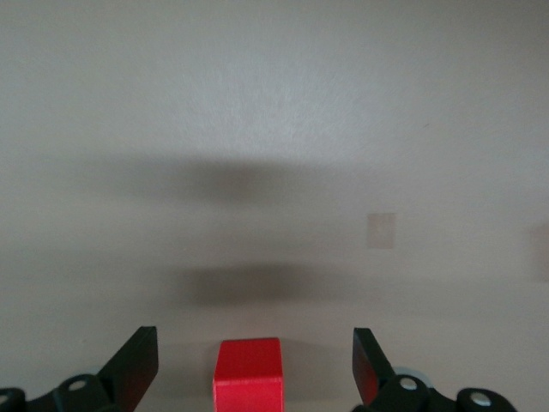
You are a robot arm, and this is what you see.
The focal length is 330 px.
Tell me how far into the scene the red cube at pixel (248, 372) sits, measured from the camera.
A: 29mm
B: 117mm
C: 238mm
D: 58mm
C
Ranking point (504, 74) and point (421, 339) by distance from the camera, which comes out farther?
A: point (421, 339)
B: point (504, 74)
A
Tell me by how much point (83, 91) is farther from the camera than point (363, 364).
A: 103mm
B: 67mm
A
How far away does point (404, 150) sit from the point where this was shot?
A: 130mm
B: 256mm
B
